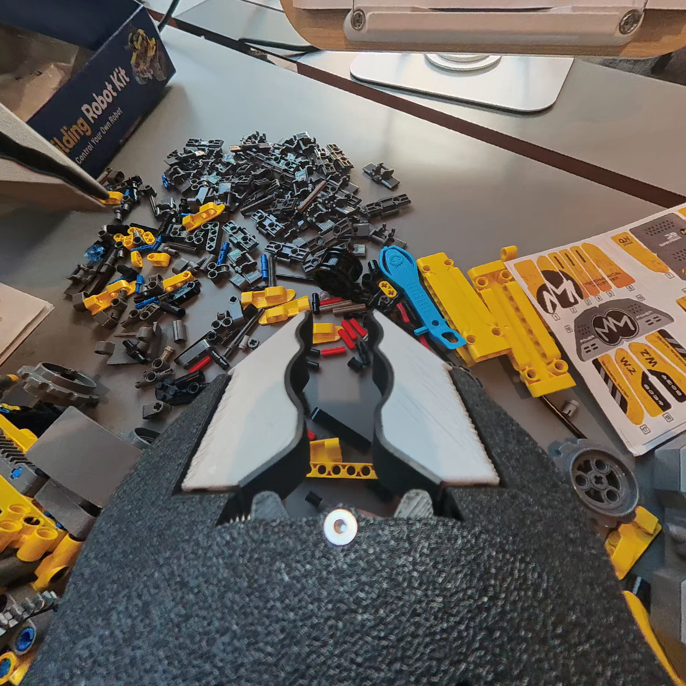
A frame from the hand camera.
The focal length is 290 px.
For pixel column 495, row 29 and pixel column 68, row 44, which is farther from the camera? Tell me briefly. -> Pixel column 68, row 44, I'd say.
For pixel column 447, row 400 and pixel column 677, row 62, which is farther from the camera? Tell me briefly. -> Pixel column 677, row 62, I'd say.
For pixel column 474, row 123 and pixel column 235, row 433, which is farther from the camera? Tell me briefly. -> Pixel column 474, row 123, I'd say.
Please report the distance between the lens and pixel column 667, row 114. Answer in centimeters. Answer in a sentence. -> It's about 26.9 cm away.
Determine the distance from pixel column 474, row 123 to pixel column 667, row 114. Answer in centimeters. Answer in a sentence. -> The distance is about 17.4 cm.
